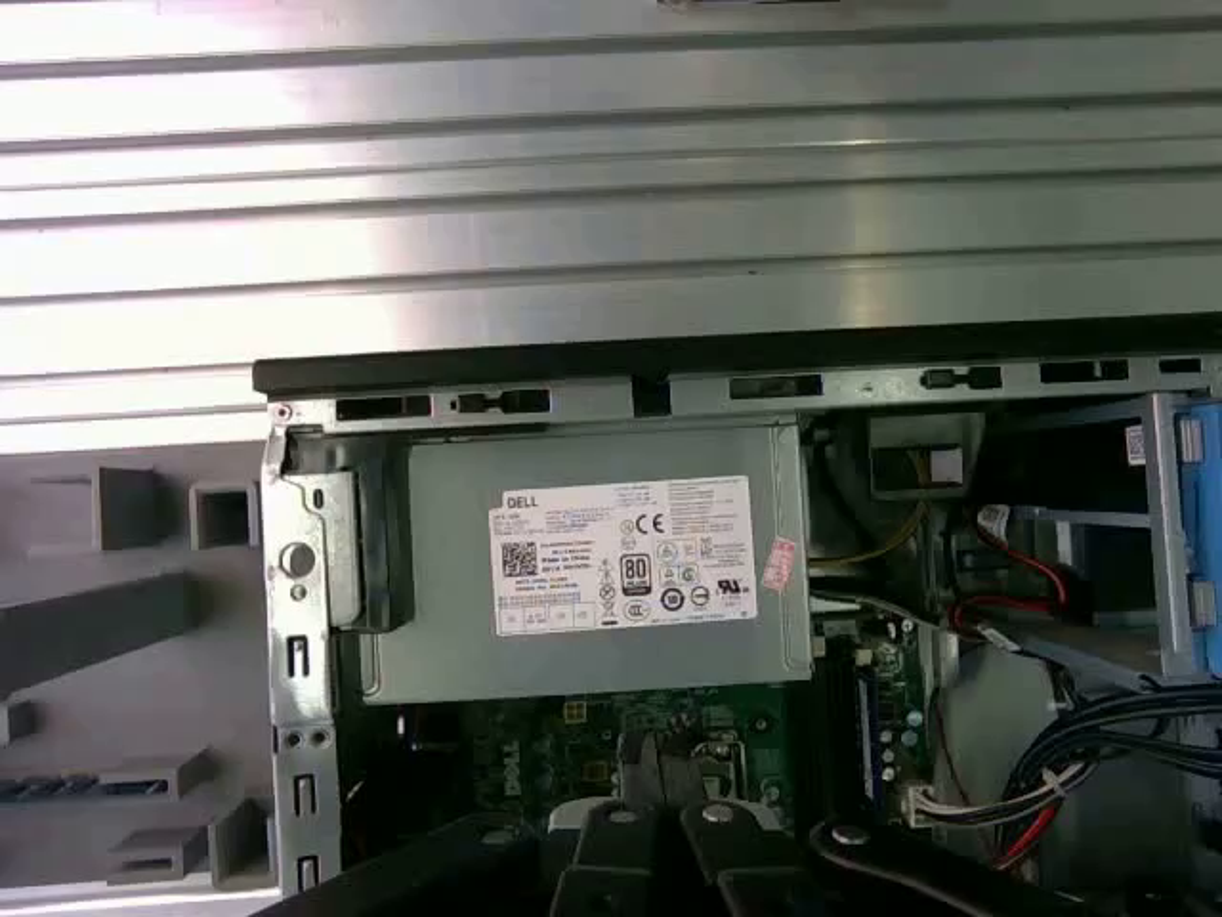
<question>I need the length of the white sticker @ column 642, row 553. Report lengths in centimetres. Round it. Answer in a sentence.</question>
<answer>I make the white sticker @ column 642, row 553 about 8 centimeters.</answer>
<question>Is the white sticker @ column 642, row 553 more than 2 centimeters in width?</question>
<answer>Yes.</answer>
<question>Find the depth of the white sticker @ column 642, row 553. Report lengths in centimetres. Round it. Tell me briefly.</question>
<answer>Close to 22 centimeters.</answer>
